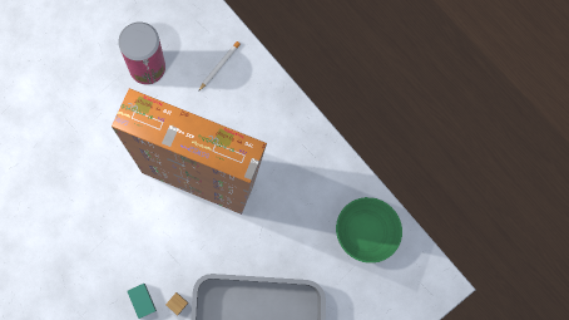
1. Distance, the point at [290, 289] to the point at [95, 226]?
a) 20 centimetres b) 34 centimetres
b
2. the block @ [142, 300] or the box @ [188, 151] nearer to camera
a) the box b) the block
a
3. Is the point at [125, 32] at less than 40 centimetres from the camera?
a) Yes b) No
b
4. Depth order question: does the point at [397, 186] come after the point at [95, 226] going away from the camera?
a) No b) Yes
b
